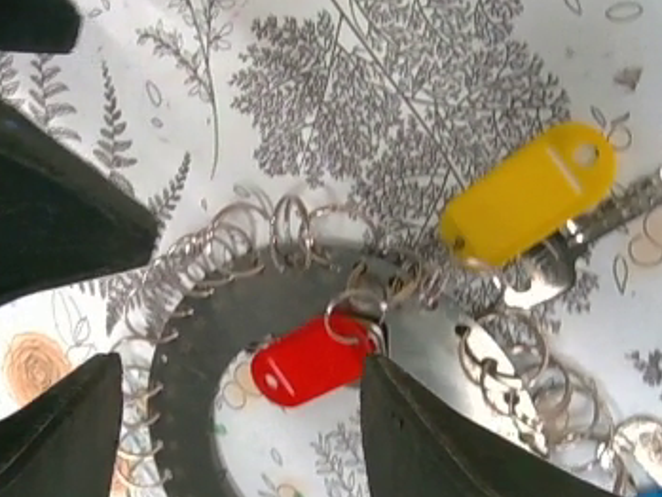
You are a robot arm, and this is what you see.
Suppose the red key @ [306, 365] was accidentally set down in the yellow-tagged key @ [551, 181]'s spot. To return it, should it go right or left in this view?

left

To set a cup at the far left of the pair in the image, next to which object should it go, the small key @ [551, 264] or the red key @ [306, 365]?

the red key

